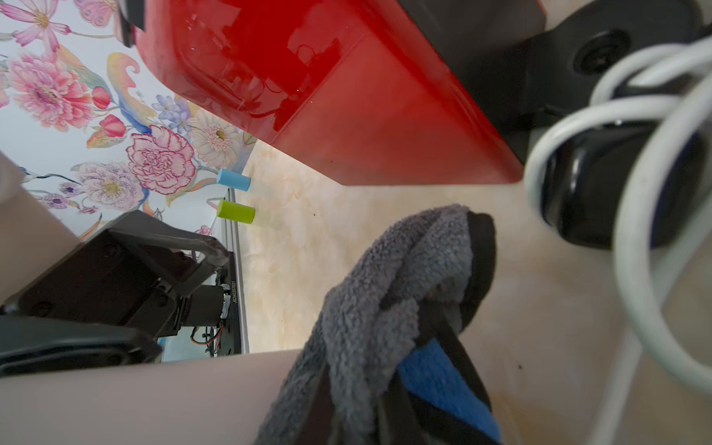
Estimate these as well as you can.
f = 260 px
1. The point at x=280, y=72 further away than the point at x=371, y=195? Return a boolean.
false
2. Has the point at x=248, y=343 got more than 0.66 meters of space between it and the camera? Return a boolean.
false
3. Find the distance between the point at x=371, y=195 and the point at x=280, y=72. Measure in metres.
0.140
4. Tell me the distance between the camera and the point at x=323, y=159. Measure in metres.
0.219
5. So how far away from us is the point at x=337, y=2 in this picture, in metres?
0.078
